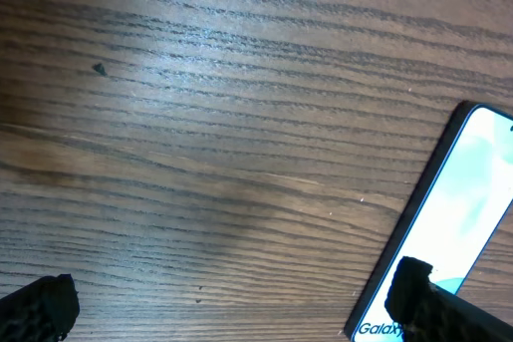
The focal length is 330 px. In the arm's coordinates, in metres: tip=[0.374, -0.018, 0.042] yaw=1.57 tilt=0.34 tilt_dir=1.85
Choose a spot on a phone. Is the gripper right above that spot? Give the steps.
Phone: pixel (485, 156)
Where the gripper would land: (182, 218)
Error right in the image ≈ 0.168 m
Error up in the image ≈ 0.016 m
Image right, in the arm's axes = (cos(yaw), sin(yaw)) = (cos(1.57), sin(1.57)) = (0.001, 1.000)
Image up, in the arm's axes = (-sin(yaw), cos(yaw)) = (-1.000, 0.001)
Move = error right * image right + error up * image up = 0.168 * (0.001, 1.000) + 0.016 * (-1.000, 0.001) = (-0.016, 0.168) m
Target = tip + move = (0.374, -0.018) + (-0.016, 0.168) = (0.358, 0.150) m
Distance to move = sqrt((-0.016)^2 + 0.168^2) = 0.169 m
Lined up (within 0.02 m)? 0.169 >= 0.02, so no
